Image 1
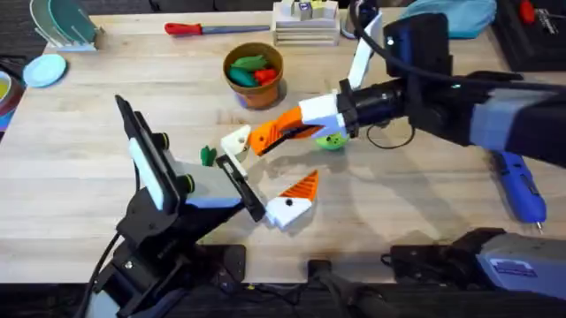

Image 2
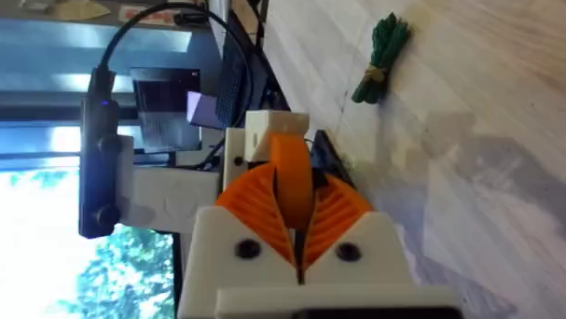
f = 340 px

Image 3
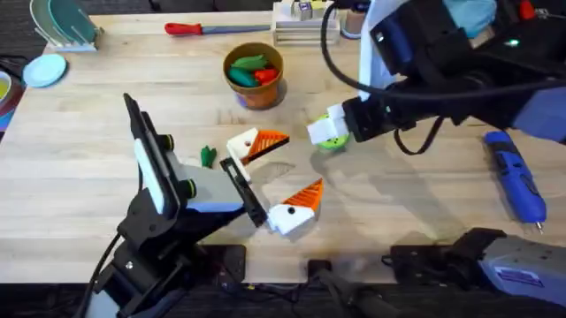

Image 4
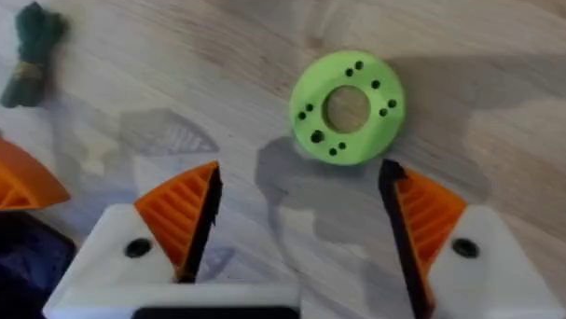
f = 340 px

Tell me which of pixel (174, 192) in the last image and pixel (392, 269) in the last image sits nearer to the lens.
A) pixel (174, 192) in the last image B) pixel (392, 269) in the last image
A

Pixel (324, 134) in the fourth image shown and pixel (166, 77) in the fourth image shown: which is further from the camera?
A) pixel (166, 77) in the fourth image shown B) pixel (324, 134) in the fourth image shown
A

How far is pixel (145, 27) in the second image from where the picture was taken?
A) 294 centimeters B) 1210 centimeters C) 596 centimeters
A

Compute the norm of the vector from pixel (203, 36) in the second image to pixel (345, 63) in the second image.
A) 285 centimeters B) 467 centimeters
A

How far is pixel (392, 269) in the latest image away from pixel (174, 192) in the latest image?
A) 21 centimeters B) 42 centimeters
A

